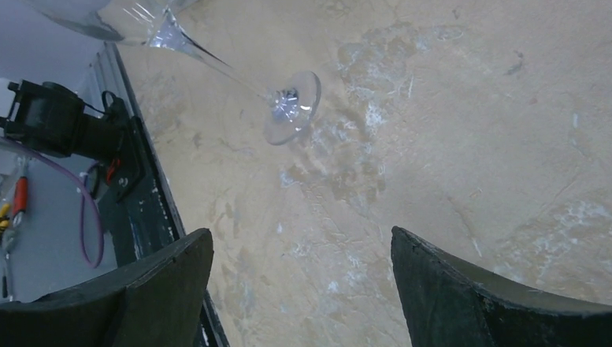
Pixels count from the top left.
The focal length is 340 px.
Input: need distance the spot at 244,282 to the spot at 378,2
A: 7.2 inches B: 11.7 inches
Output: B
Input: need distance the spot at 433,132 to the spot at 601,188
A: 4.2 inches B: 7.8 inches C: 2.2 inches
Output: A
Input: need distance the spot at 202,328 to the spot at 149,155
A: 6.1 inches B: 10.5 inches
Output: B
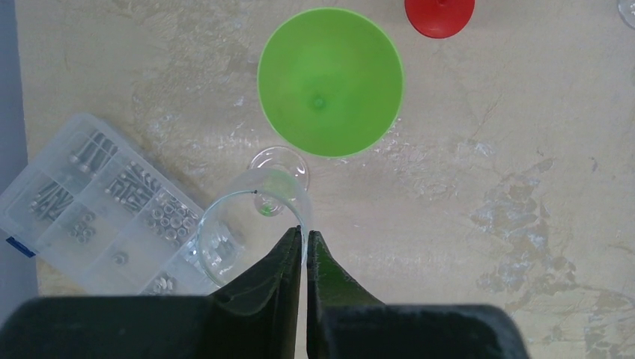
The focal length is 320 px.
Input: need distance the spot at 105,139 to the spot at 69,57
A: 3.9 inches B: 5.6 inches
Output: A
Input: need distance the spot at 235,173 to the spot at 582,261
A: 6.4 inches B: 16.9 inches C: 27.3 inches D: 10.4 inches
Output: B
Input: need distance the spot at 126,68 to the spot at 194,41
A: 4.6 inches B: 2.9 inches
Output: B
